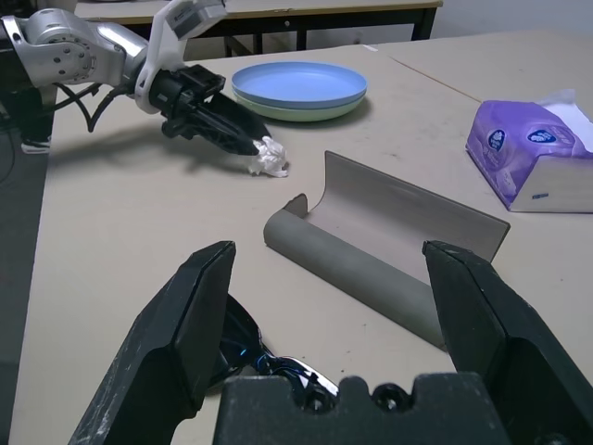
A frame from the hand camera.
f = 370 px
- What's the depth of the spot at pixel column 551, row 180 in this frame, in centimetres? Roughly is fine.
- The spot at pixel column 551, row 180 lies at roughly 32 cm from the camera.
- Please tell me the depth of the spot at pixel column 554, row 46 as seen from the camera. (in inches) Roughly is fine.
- The spot at pixel column 554, row 46 sits 33 in from the camera.
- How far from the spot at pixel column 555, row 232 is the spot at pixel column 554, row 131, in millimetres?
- The real-world distance between the spot at pixel column 554, row 131 and the spot at pixel column 555, row 232 is approximately 90 mm.
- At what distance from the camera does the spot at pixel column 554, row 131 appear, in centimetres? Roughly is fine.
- From the lens, the spot at pixel column 554, row 131 is about 32 cm away.
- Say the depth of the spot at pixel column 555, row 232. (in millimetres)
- Relative to the camera, the spot at pixel column 555, row 232 sits at a depth of 318 mm.
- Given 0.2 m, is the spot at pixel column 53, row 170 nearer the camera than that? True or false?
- false
